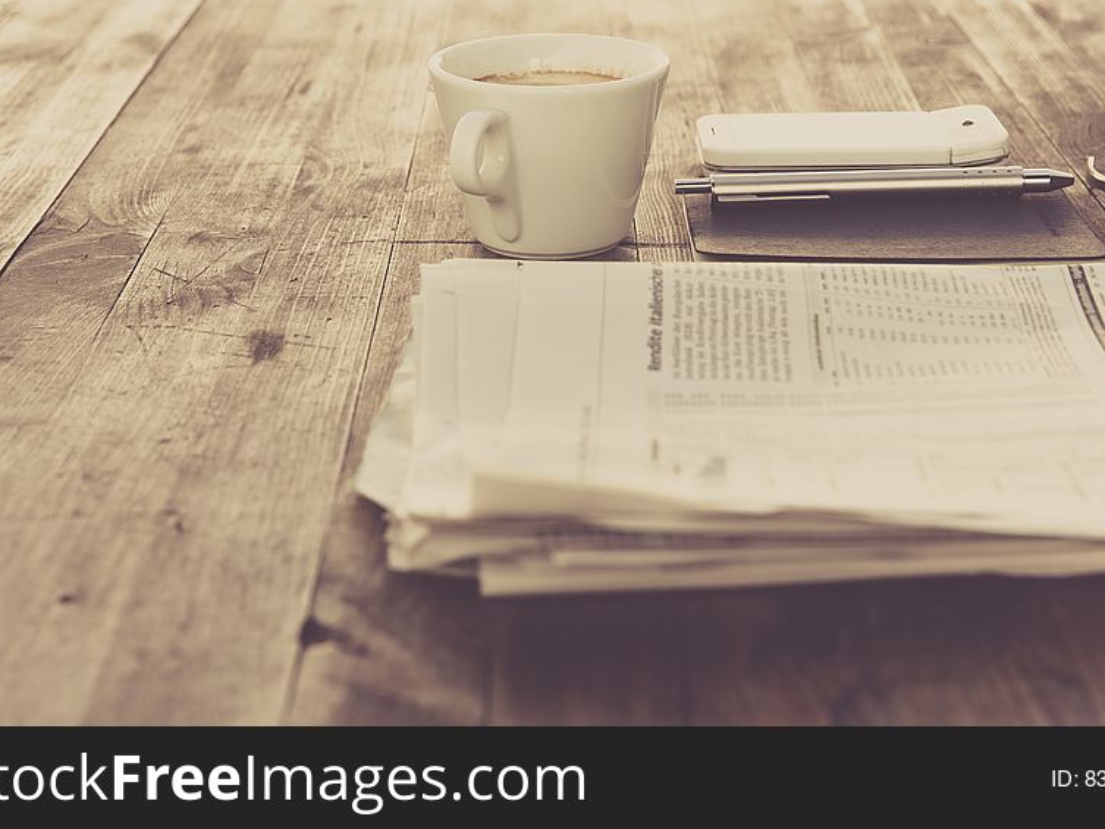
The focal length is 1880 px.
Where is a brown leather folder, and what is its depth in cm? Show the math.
Location: (895, 229)
Edge pixels: (690, 226), (1095, 235)
Size in the image = √((1095 - 690)² + (235 - 226)²) = 405 px
Real size ≈ 14.0 cm
Distance = focal length · real size / size in the image = 1880 · 14.0 / 405 = 65.0 cm
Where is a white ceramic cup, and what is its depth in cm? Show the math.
Location: (549, 138)
Edge pixels: (543, 35), (555, 258)
Size in the image = √((555 - 543)² + (258 - 35)²) = 223 px
Real size ≈ 7.3 cm
Distance = focal length · real size / size in the image = 1880 · 7.3 / 223 = 61.5 cm
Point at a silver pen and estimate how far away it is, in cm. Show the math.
Location: (876, 184)
Edge pixels: (674, 187), (1073, 181)
Size in the image = √((1073 - 674)² + (187 - 181)²) = 399 px
Real size ≈ 13.9 cm
Distance = focal length · real size / size in the image = 1880 · 13.9 / 399 = 65.5 cm
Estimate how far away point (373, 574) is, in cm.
48.1
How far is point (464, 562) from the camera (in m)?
0.473
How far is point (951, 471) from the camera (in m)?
0.480
